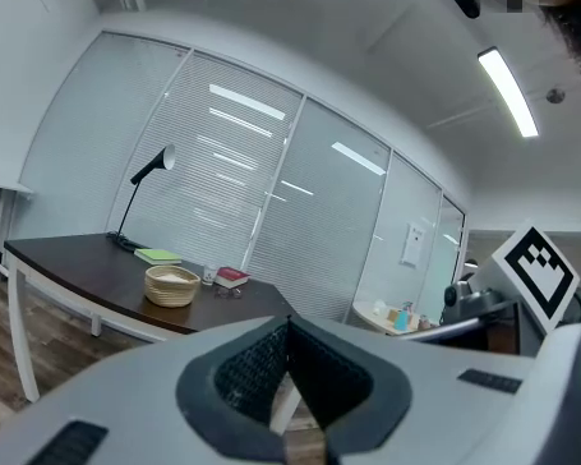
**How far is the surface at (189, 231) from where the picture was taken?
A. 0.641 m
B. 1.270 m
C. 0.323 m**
B. 1.270 m

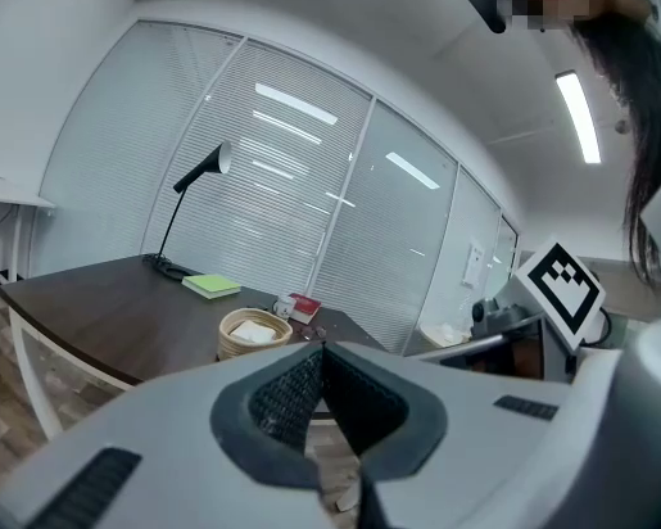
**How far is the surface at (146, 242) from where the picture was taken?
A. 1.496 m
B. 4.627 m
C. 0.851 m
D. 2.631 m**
C. 0.851 m

